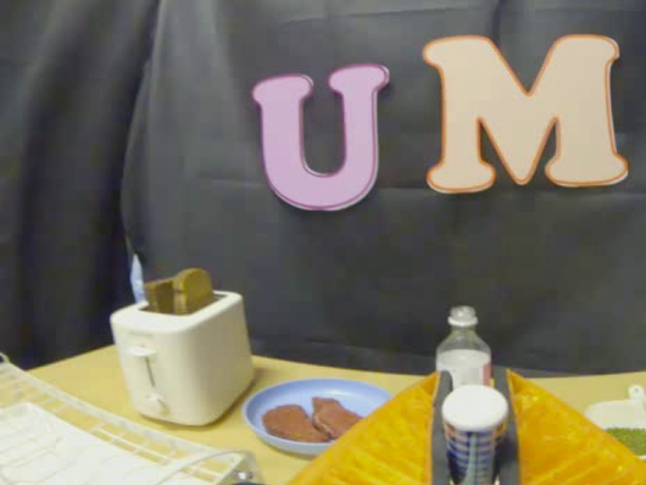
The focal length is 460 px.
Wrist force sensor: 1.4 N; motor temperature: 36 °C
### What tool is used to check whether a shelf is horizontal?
A spirit level

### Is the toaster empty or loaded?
Loaded with bread

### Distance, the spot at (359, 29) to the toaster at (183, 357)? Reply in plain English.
The actual distance between the spot at (359, 29) and the toaster at (183, 357) is close to 30.1 inches.

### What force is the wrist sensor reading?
The wrist force sensor reads 1.4 N.

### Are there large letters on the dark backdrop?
Yes, there are large letters on the dark backdrop.

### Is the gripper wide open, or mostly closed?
Mostly closed

